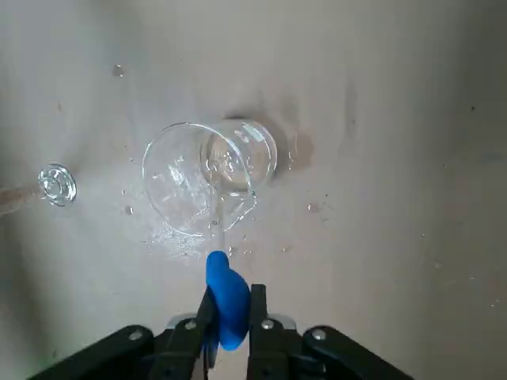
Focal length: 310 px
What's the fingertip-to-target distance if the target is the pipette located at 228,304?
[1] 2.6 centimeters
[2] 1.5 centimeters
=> 1
